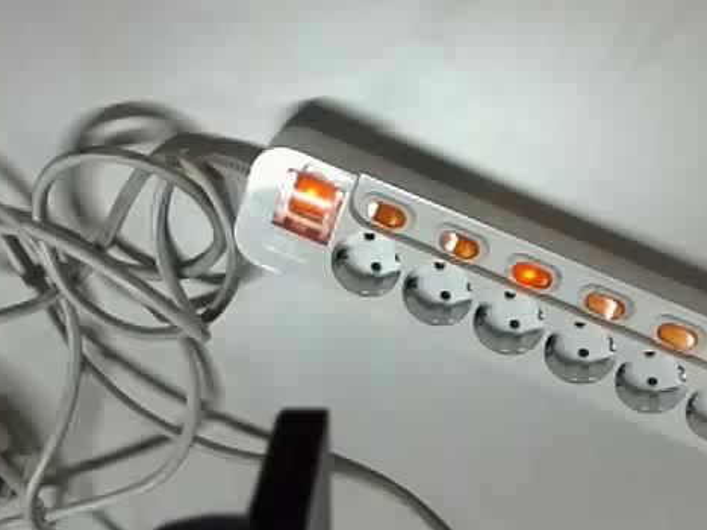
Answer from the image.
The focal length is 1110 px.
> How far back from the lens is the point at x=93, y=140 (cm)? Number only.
65.6
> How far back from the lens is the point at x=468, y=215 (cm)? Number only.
58.5
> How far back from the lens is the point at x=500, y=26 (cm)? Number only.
57.3
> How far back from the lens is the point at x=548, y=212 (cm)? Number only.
60.8
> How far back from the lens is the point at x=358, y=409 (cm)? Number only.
69.2
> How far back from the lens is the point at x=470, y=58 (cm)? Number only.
58.3
